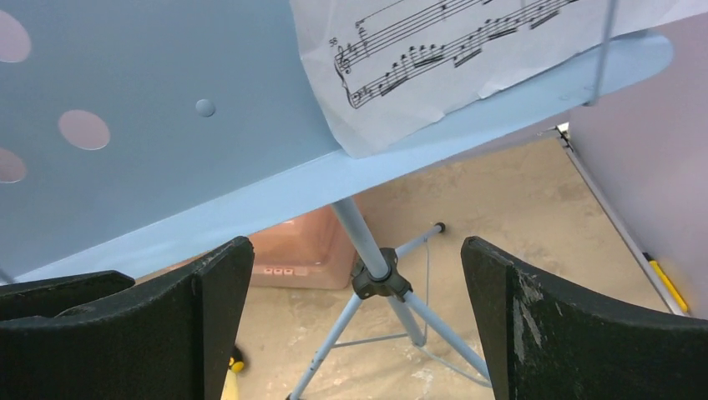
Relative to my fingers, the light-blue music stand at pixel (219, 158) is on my left.
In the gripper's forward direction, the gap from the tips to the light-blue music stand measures 49mm.
